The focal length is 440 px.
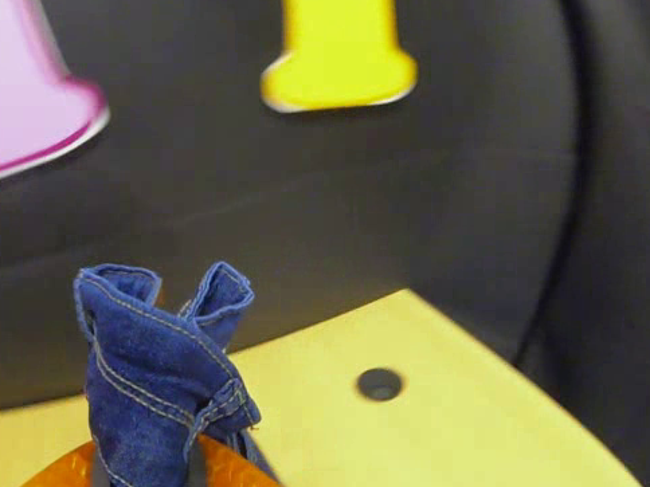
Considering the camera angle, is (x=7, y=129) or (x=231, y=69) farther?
(x=231, y=69)

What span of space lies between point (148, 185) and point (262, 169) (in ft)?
0.433

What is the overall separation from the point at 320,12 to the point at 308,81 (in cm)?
9.5

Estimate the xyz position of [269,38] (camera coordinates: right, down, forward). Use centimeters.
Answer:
(-3.7, -24.2, 40.8)

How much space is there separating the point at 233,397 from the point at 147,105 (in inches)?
13.61

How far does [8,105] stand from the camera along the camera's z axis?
0.283 m

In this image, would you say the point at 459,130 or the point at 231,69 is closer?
the point at 231,69

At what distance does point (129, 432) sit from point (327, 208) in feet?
1.550

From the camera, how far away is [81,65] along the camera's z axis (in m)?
0.310

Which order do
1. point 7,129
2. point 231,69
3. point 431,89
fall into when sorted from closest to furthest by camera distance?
1. point 7,129
2. point 231,69
3. point 431,89

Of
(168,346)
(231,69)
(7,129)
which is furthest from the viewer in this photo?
(231,69)

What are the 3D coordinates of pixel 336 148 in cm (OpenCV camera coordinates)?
(2.0, -12.9, 52.0)

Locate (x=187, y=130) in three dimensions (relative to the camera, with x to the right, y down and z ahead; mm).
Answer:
(-131, -130, 404)

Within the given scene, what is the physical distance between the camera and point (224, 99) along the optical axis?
1.352 ft

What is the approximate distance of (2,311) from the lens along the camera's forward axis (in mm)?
360

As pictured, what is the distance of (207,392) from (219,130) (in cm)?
36.4

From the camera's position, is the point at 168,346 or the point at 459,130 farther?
the point at 459,130

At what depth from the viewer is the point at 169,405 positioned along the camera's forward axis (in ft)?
0.351

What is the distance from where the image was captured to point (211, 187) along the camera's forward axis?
1.470 ft

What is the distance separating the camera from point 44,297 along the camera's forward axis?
38.4cm

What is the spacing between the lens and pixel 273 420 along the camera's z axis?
0.481m

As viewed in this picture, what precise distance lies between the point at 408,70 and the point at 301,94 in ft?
0.596

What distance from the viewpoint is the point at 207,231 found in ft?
1.541
